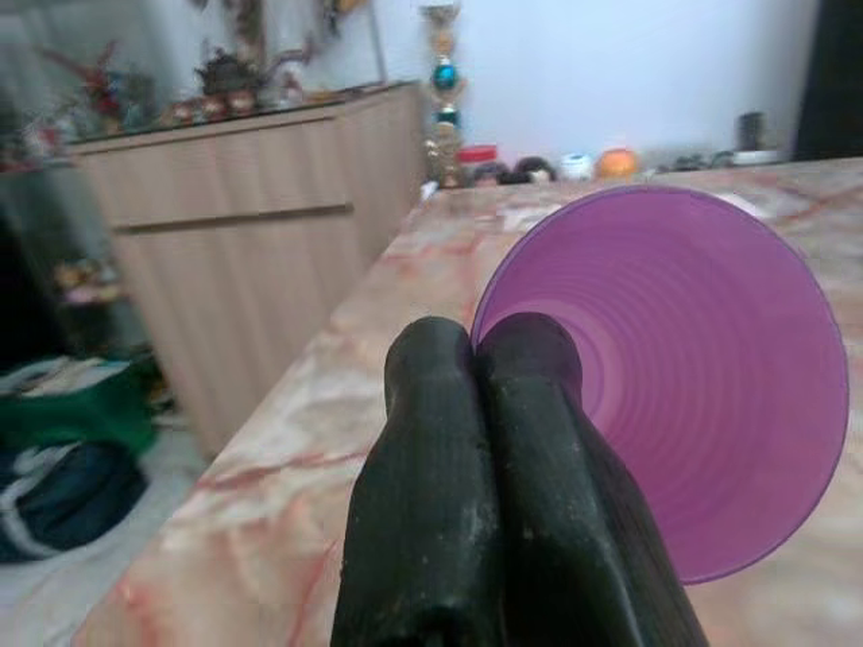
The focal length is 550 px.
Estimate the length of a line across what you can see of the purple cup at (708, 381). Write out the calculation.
Real size ≈ 7.4 cm
Opposite edges: (561, 210), (815, 505)
Size in the image = sqrt((815 - 561)^2 + (505 - 210)^2) = 389 px
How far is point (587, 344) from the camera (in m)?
0.16
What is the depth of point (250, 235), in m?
1.05
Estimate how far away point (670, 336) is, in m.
0.14
